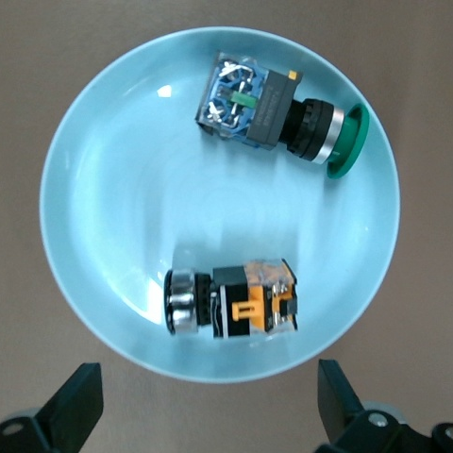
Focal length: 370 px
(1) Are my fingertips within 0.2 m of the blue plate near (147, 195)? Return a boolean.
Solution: true
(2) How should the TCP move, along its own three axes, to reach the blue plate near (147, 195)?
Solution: left: 0.037 m, up: 0.078 m and forward: 0.042 m
